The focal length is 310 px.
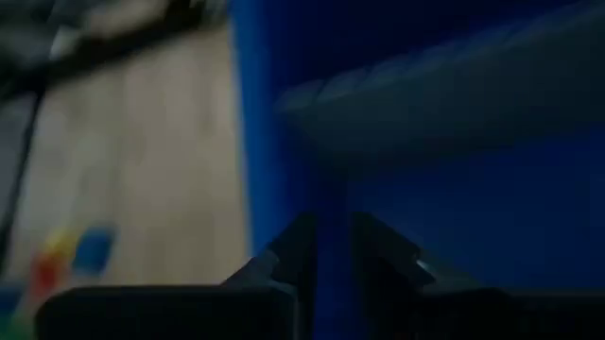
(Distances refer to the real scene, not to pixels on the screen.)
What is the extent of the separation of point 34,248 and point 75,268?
103mm

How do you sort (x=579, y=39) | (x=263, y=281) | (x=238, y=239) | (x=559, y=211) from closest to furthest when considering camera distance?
(x=263, y=281), (x=579, y=39), (x=559, y=211), (x=238, y=239)

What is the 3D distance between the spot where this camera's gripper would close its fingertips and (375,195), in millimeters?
210

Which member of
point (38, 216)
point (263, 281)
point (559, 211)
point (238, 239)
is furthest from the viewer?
point (38, 216)

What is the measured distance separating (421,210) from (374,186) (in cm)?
4.9

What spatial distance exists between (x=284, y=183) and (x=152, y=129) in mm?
396

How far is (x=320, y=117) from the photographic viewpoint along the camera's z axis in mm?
238

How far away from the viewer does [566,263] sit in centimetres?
24.1

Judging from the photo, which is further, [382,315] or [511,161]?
[511,161]

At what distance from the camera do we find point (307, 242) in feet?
0.267

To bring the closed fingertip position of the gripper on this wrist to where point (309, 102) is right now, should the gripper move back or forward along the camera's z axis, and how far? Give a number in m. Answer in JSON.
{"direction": "forward", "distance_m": 0.116}

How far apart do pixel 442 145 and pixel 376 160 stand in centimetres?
5.9

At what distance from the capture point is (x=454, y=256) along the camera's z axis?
10.59 inches

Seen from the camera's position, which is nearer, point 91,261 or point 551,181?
point 551,181

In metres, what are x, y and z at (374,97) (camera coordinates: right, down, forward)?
(0.051, -0.053, 0.220)

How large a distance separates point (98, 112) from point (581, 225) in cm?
70.7

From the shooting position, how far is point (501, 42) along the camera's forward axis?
18.4 centimetres

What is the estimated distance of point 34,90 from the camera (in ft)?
2.111

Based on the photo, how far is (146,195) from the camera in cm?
47.2

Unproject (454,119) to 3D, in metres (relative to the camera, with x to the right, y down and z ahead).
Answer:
(0.120, -0.042, 0.243)

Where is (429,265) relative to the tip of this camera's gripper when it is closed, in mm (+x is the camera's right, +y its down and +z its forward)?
(17, 2, -42)

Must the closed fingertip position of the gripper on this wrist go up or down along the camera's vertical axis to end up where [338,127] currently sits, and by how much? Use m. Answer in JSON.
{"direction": "up", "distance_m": 0.055}

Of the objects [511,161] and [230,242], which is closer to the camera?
[511,161]

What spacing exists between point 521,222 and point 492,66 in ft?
0.465

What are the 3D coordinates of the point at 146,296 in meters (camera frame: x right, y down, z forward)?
(-0.018, 0.014, 0.035)

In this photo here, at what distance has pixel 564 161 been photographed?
26.0cm

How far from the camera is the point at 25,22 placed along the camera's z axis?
1.742 ft
